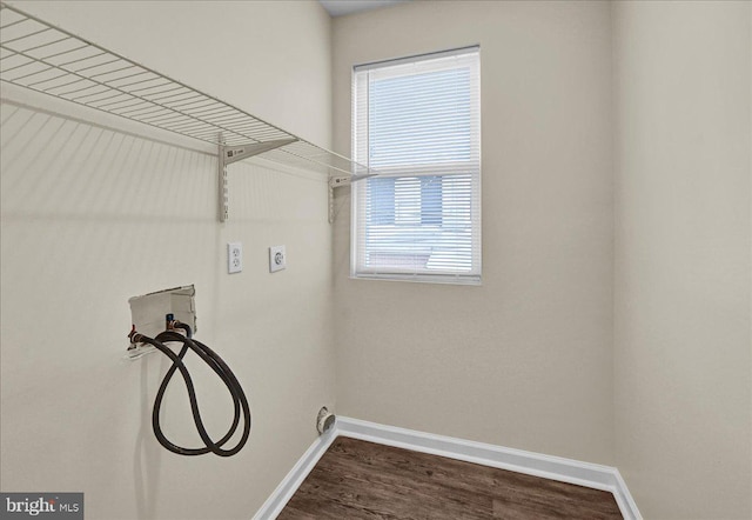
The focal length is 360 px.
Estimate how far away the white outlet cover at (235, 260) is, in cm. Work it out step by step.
Opposite edges: (234, 242), (234, 273)
Actual span ≈ 11.7 cm
Span in the image = 273 - 242 = 31 px
Distance = focal length · actual span / span in the image = 360 · 11.7 / 31 = 135.9 cm
